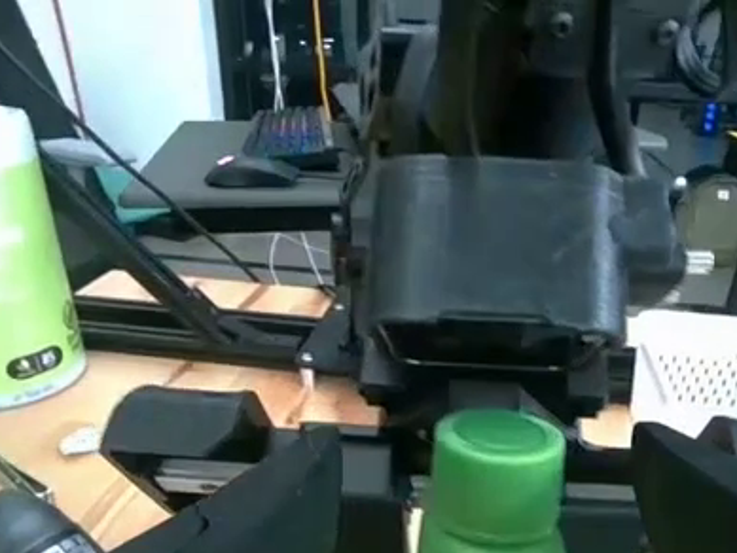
Input: I need the distance from the fingertips to the green bottle cap at (x=499, y=447). Give it in inches.
Output: 0.3 inches
